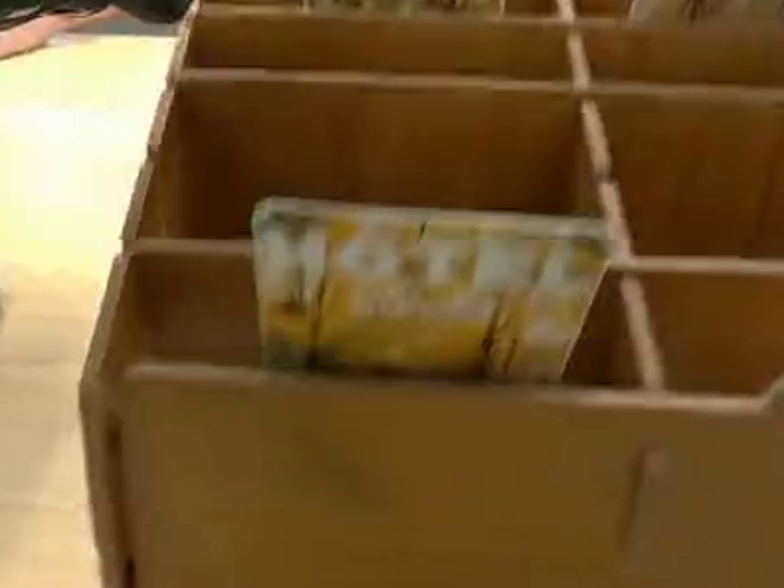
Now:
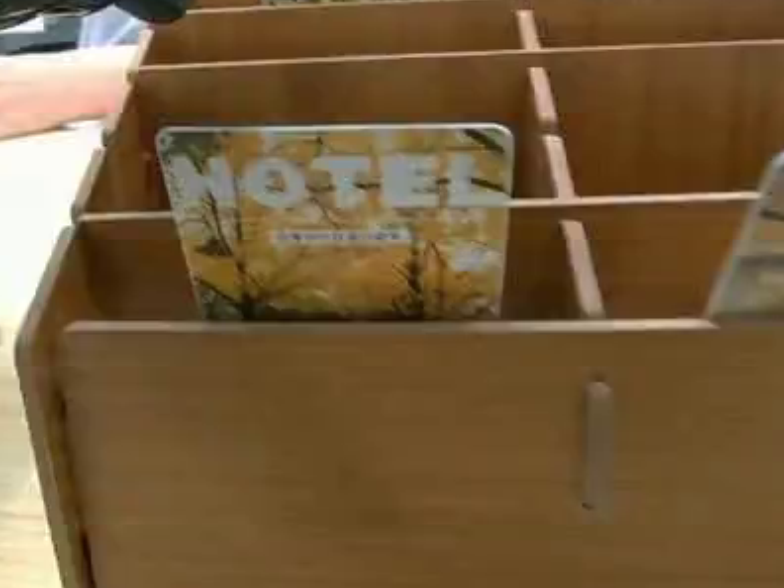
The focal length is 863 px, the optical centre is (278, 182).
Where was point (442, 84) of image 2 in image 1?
[492, 114]
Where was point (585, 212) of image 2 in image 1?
[645, 276]
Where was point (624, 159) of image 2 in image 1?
[661, 199]
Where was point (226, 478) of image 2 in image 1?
[279, 517]
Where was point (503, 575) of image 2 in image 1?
out of view
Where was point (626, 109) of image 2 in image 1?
[671, 151]
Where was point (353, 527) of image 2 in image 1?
[398, 567]
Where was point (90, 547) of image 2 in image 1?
[135, 570]
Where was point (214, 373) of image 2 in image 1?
[279, 423]
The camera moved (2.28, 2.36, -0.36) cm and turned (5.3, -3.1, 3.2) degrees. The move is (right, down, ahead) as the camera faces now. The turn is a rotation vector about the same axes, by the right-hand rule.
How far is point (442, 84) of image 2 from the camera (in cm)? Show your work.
Match in image 1: (492, 114)
Lens distortion: small
With the camera's turn undone = (492, 114) rotated by (-5.3, 3.1, -3.2) degrees = (539, 180)
Disparity in x = 539 - 442 = 97 px
Pixels from centre = 539 - 278 = 261 px
Depth = (focal length * move right - pixels from centre * move ahead) / disparity = (863 * 2.28 - 261 * (-0.36)) / 97 = (1967.64 - (-93.96)) / 97 = 2061.6 / 97 = 21.3 cm
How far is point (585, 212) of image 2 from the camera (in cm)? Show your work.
Match in image 1: (645, 276)
Lens distortion: small
With the camera's turn undone = (645, 276) rotated by (-5.3, 3.1, -3.2) degrees = (714, 338)
Disparity in x = 714 - 585 = 129 px
Pixels from centre = 714 - 278 = 436 px
Depth = (focal length * move right - pixels from centre * move ahead) / disparity = (863 * 2.28 - 436 * (-0.36)) / 129 = (1967.64 - (-156.96)) / 129 = 2124.6 / 129 = 16.5 cm
